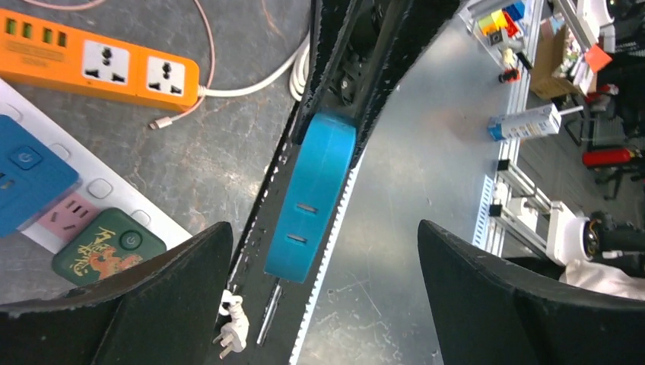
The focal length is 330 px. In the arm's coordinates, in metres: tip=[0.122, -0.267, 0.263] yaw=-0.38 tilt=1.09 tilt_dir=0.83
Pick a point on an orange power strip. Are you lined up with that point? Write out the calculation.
Orange power strip: at (57, 57)
Spot straight below the gripper: (193, 219)
Offset right in the picture: about -0.121 m
Offset up in the picture: about 0.137 m
Picture right, in the arm's axes = (cos(yaw), sin(yaw)) = (cos(-0.38), sin(-0.38)) = (0.929, -0.371)
Picture up, in the arm's axes = (-sin(yaw), cos(yaw)) = (0.371, 0.929)
Move = offset right * picture right + offset up * picture up = -0.121 * (0.929, -0.371) + 0.137 * (0.371, 0.929) = (-0.062, 0.172) m
Goal = tip + move = (0.122, -0.267) + (-0.062, 0.172) = (0.060, -0.095) m
Distance to move = sqrt((-0.062)^2 + 0.172^2) = 0.183 m
Lined up (within 0.02 m)? 0.183 >= 0.02, so no
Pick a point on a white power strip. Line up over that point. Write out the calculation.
White power strip: at (106, 190)
Spot straight below the gripper: (193, 219)
Offset right in the picture: about -0.082 m
Offset up in the picture: about 0.028 m
Picture right, in the arm's axes = (cos(yaw), sin(yaw)) = (cos(-0.38), sin(-0.38)) = (0.929, -0.371)
Picture up, in the arm's axes = (-sin(yaw), cos(yaw)) = (0.371, 0.929)
Move = offset right * picture right + offset up * picture up = -0.082 * (0.929, -0.371) + 0.028 * (0.371, 0.929) = (-0.066, 0.056) m
Goal = tip + move = (0.122, -0.267) + (-0.066, 0.056) = (0.056, -0.211) m
Distance to move = sqrt((-0.066)^2 + 0.056^2) = 0.087 m
Lined up before the move (within 0.02 m)? 0.087 >= 0.02, so no
